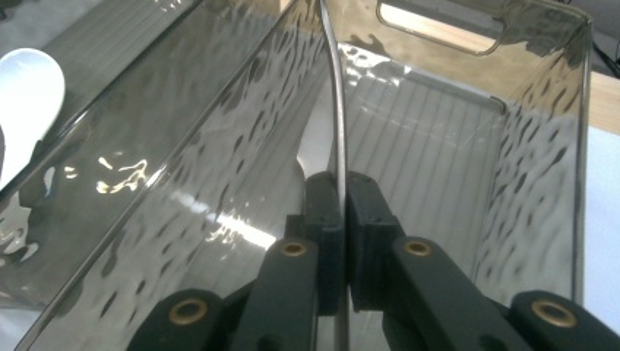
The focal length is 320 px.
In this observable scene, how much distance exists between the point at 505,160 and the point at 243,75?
6.87 inches

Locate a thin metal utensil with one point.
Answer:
(337,110)

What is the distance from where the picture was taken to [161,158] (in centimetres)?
18.8

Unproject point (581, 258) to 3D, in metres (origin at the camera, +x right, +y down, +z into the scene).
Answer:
(0.098, 0.030, 0.114)

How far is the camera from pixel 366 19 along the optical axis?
0.236 metres

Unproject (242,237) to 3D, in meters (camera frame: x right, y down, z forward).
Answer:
(-0.039, 0.036, 0.185)

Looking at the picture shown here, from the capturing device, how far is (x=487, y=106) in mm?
241

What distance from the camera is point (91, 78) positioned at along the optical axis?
0.231m

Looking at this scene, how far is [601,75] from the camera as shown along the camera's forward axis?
11.10 inches

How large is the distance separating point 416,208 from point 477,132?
8.1 cm

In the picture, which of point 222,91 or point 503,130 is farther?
point 503,130

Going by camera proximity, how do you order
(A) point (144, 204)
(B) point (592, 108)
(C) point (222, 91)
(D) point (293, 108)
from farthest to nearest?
(B) point (592, 108)
(D) point (293, 108)
(C) point (222, 91)
(A) point (144, 204)

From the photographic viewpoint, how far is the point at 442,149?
22.2 cm

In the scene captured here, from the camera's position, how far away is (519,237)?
153 mm

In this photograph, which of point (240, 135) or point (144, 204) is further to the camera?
point (240, 135)

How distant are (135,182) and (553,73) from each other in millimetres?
254

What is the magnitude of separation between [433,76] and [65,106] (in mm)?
271

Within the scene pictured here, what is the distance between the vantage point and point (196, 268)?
0.575 feet
